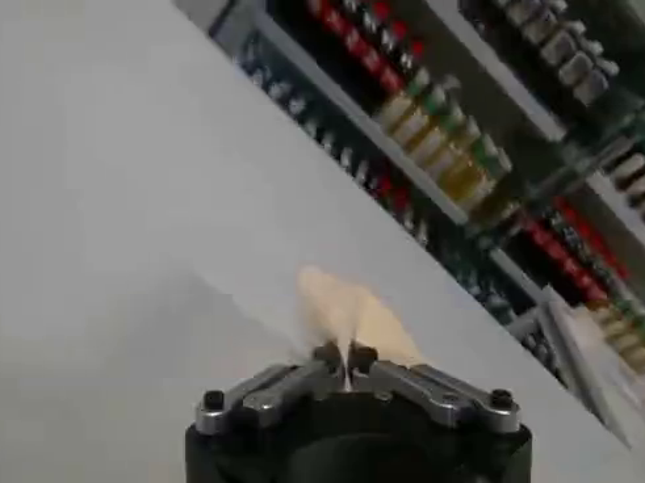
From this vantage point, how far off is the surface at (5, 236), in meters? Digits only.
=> 0.199
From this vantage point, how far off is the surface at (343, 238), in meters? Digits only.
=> 0.460
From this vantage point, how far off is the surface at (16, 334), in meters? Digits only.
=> 0.176
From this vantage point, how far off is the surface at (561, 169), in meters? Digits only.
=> 1.168
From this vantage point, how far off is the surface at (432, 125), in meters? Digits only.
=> 1.285
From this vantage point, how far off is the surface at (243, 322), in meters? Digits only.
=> 0.275
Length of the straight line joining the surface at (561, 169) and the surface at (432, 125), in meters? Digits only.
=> 0.370
